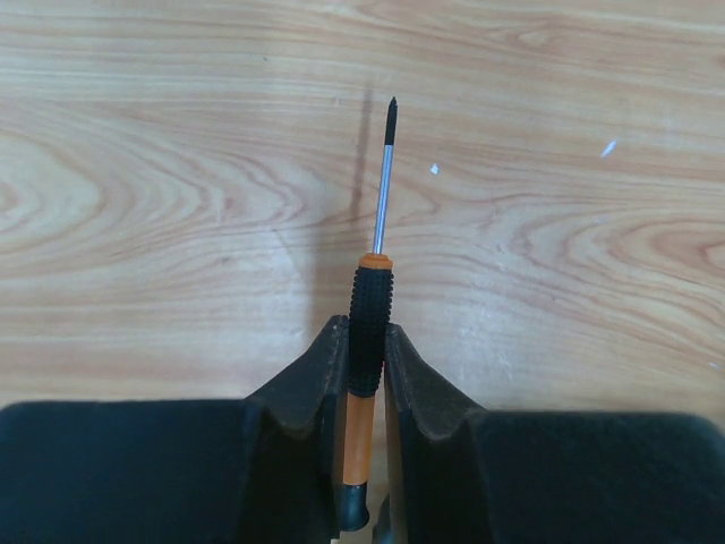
- Estimate depth: pixel <385, 70>. Report lengths in centimetres. Leave out the unit.
= 15.1
- Estimate depth: pixel <538, 333>. Report lengths in centimetres. Leave out the unit.
= 17.4
- Estimate depth: pixel <665, 101>. Report lengths in centimetres. Leave out the unit.
= 15.7
- Estimate depth: pixel <62, 519>. Report lengths in centimetres. Leave out the unit.
= 2.8
- Estimate depth: pixel <181, 122>. Report lengths in centimetres. Leave out the unit.
= 15.2
- Estimate depth: pixel <706, 71>. Report lengths in centimetres. Leave out the unit.
= 15.6
